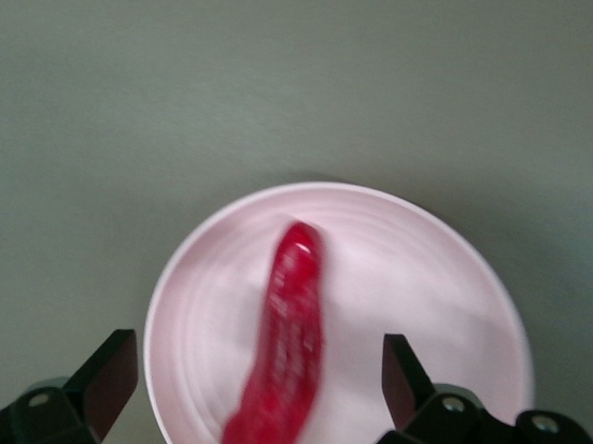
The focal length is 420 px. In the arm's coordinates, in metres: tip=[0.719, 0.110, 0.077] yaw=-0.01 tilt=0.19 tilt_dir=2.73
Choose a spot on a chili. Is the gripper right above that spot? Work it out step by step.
Chili: pixel (285, 351)
Going straight down, the gripper lands at: (283, 318)
Offset right in the picture ≈ 0.000 m
Offset up in the picture ≈ -0.017 m
Picture right, in the arm's axes = (cos(yaw), sin(yaw)) = (cos(-0.01), sin(-0.01)) = (1.000, -0.010)
Picture up, in the arm's axes = (-sin(yaw), cos(yaw)) = (0.010, 1.000)
Move = offset right * picture right + offset up * picture up = 0.000 * (1.000, -0.010) + (-0.017) * (0.010, 1.000) = (0.000, -0.017) m
Target = tip + move = (0.719, 0.110) + (0.000, -0.017) = (0.719, 0.093) m
Length of the move = sqrt(0.000^2 + (-0.017)^2) = 0.017 m
Lined up (within 0.02 m)? 0.017 < 0.02, so yes
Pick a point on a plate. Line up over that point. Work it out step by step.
Plate: pixel (427, 291)
Going straight down, the gripper lands at: (283, 318)
Offset right in the picture ≈ 0.073 m
Offset up in the picture ≈ 0.013 m
Picture right, in the arm's axes = (cos(yaw), sin(yaw)) = (cos(-0.01), sin(-0.01)) = (1.000, -0.010)
Picture up, in the arm's axes = (-sin(yaw), cos(yaw)) = (0.010, 1.000)
Move = offset right * picture right + offset up * picture up = 0.073 * (1.000, -0.010) + 0.013 * (0.010, 1.000) = (0.073, 0.012) m
Target = tip + move = (0.719, 0.110) + (0.073, 0.012) = (0.792, 0.122) m
Length of the move = sqrt(0.073^2 + 0.012^2) = 0.074 m
Lined up already (within 0.02 m)? 0.074 >= 0.02, so no
